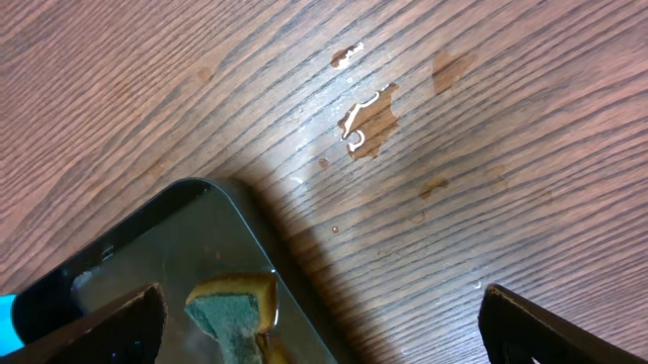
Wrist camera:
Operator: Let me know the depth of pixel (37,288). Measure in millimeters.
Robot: 212
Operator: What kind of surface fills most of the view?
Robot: A brown wood-grain surface
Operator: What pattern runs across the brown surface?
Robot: It has dark, roughly parallel wood-grain lines running diagonally across it.
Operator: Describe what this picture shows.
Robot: A dark tray holding a yellow and green sponge-like item sits on a wood-grain surface with drops of liquid spilled on it, and two dark gripper tips show at the bottom edge.
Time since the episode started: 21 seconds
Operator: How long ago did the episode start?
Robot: 21 seconds ago
